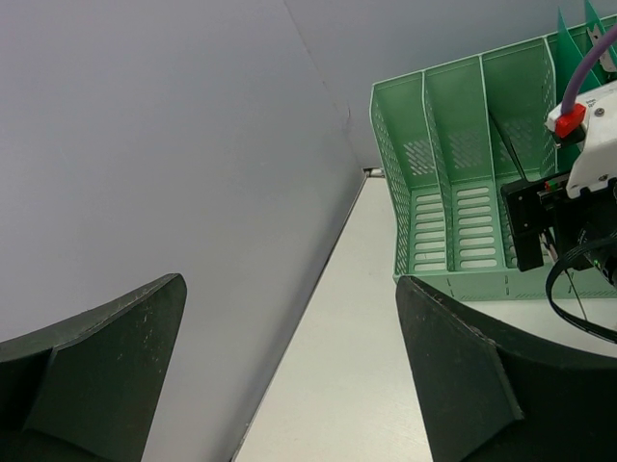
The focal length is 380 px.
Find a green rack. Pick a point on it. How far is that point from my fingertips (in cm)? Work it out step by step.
Where the fingertips would meet: at (290, 279), depth ≈ 14.9 cm
Green rack: at (446, 161), depth ≈ 67.4 cm
Forward = object depth - fingertip depth = 67.4 - 14.9 = 52.5 cm
Right of the fingertips ≈ 26.0 cm
Down from the fingertips ≈ -15.3 cm
Straight-line distance = √(forward² + right² + down²) = √(52.5² + 26.0² + (-15.3)²) = 60.6 cm
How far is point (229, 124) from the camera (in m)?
0.57
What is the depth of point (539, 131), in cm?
59.1
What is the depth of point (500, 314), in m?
0.58
